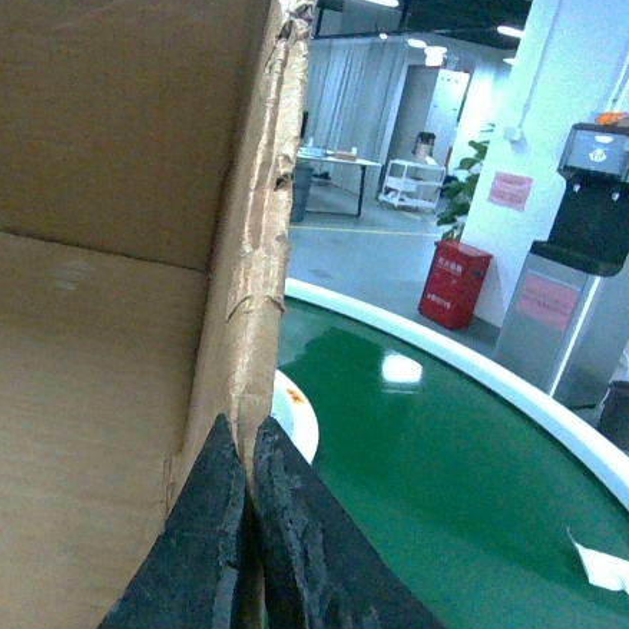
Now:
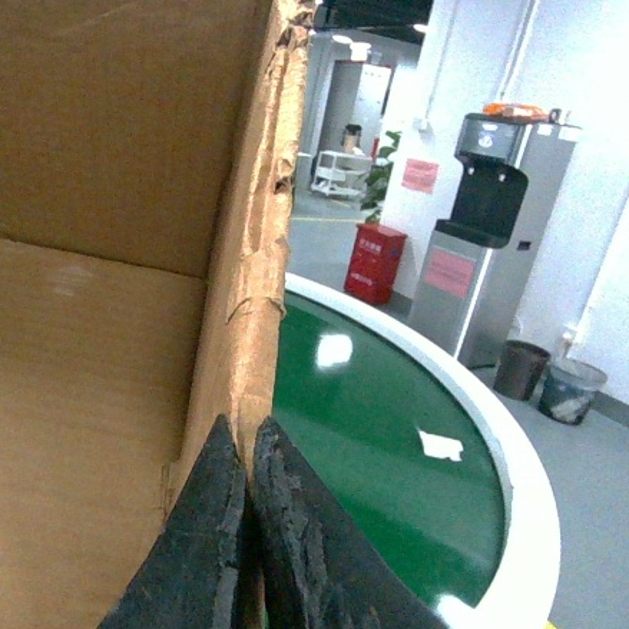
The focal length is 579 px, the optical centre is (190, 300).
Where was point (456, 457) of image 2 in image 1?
out of view
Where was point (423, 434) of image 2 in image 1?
[576, 547]
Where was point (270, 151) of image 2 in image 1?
moved
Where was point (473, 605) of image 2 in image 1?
out of view
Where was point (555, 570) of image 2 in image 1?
out of view
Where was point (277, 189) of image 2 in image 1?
moved
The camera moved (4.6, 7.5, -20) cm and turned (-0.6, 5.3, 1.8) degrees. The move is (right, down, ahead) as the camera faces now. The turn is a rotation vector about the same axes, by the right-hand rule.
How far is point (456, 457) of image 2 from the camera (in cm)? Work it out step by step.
In image 1: out of view, so can't triangulate
Estimated depth ≈ 98.1 cm
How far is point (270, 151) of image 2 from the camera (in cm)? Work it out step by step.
In image 1: it moved, so can't triangulate
Estimated depth ≈ 14.0 cm
